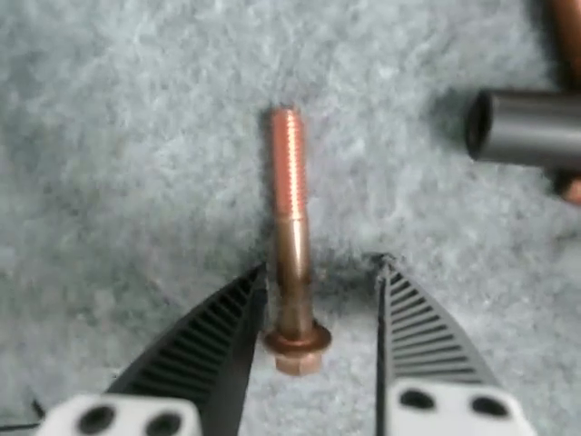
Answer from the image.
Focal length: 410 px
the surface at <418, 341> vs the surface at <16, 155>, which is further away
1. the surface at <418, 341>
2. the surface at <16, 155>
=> 2. the surface at <16, 155>
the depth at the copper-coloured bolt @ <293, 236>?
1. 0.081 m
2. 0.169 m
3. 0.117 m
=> 3. 0.117 m
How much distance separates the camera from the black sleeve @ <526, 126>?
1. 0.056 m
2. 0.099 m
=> 2. 0.099 m
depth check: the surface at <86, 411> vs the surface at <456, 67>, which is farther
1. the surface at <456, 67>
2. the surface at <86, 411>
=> 1. the surface at <456, 67>
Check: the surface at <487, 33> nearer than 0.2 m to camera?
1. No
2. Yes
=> 2. Yes
